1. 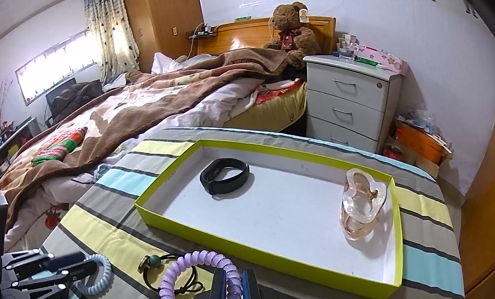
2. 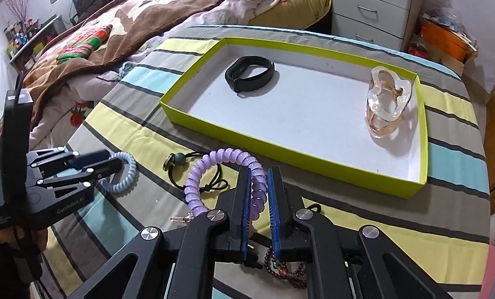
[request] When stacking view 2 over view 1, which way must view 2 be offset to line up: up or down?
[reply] down
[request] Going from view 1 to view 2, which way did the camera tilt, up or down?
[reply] down
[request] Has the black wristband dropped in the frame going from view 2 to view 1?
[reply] yes
